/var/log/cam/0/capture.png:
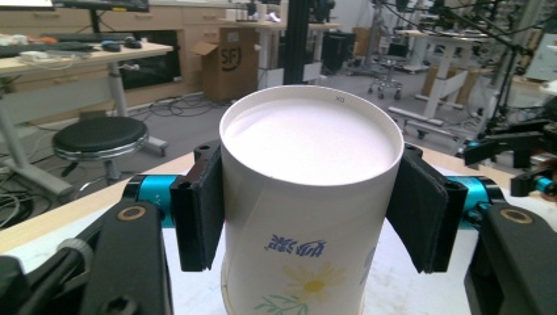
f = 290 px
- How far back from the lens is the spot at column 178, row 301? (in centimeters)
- The camera is separated from the spot at column 178, row 301 by 27.2 cm.
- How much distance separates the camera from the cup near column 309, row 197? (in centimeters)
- The range from the camera to the cup near column 309, row 197 is 7.2 cm.
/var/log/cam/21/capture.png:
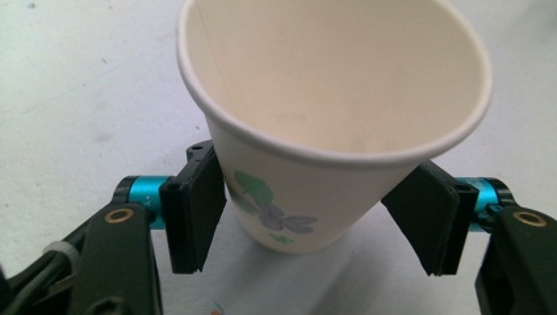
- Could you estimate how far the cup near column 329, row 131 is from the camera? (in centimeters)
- From the viewpoint of this photo, the cup near column 329, row 131 is 10.0 cm away.
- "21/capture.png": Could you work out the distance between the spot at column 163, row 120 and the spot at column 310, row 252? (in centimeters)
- Between the spot at column 163, row 120 and the spot at column 310, row 252, the distance is 10.4 cm.
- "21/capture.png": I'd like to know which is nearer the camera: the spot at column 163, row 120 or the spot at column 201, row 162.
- Looking at the spot at column 163, row 120 and the spot at column 201, row 162, what sits nearer the lens is the spot at column 201, row 162.
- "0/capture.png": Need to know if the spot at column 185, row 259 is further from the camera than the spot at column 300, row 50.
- No.
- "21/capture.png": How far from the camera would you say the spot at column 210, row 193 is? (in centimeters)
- The range from the camera to the spot at column 210, row 193 is 8.5 cm.
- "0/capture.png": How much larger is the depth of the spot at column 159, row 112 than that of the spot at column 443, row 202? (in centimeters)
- The spot at column 159, row 112 sits deeper in the scene than the spot at column 443, row 202, by 231.4 cm.
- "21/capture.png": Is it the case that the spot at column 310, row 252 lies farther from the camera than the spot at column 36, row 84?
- No.
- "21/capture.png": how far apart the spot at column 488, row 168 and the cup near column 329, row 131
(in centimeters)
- Straight-line distance, the spot at column 488, row 168 to the cup near column 329, row 131: 10.2 cm.
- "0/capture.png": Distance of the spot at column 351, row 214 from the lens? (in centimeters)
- From the look of it, the spot at column 351, row 214 is 7.7 cm from the camera.
